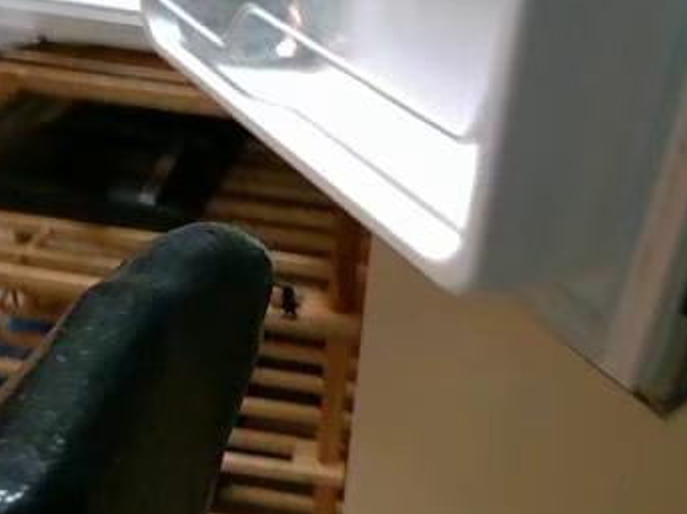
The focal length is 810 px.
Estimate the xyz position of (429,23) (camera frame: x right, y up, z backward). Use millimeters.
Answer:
(37, 101, -341)

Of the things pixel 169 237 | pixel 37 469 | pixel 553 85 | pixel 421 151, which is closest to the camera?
pixel 37 469

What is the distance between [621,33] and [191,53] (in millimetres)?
264

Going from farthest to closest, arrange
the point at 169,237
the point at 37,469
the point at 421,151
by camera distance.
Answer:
the point at 421,151, the point at 169,237, the point at 37,469

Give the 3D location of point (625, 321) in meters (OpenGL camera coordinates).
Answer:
(0.097, -0.022, -0.273)

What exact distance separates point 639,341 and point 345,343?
16.08 inches

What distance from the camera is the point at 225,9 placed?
41.6cm

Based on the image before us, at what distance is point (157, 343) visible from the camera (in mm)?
74

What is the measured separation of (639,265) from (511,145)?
6.7cm

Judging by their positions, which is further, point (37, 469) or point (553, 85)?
point (553, 85)

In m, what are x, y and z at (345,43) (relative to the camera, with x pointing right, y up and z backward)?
(0.001, 0.108, -0.405)

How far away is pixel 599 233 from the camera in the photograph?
0.258 meters

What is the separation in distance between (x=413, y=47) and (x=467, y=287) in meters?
0.140

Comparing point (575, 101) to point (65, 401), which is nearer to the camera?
point (65, 401)

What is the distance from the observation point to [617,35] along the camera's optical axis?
220 mm

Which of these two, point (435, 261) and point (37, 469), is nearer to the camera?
point (37, 469)

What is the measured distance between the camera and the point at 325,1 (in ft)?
1.348

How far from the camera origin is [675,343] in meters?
0.267

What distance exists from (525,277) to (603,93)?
67 mm

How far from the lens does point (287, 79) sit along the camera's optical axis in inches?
15.86

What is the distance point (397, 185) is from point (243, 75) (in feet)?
0.432

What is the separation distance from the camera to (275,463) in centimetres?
77.4

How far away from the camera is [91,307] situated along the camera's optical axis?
7.6 centimetres
